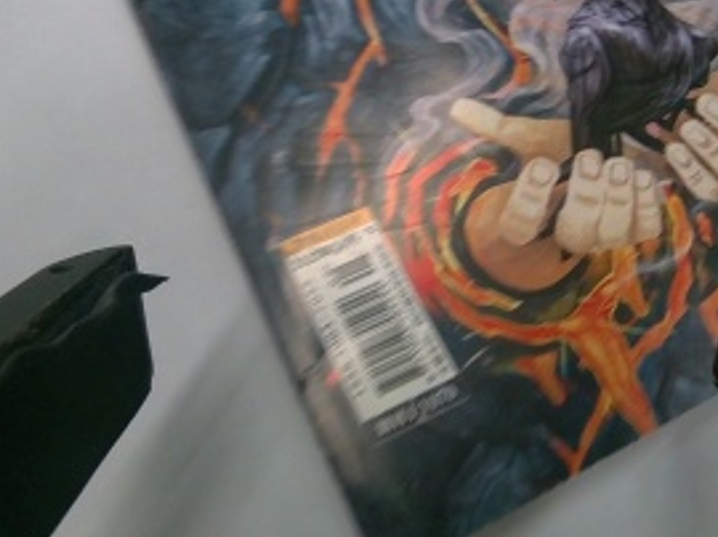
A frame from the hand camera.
measured distance the white barcode label at (x=370, y=317) to the magazine at (x=525, y=232) = 40 mm
the white barcode label at (x=370, y=317) span across = 23 mm
approx. length of the white barcode label at (x=370, y=317) = 43 mm
camera depth of the white barcode label at (x=370, y=317) = 124 mm
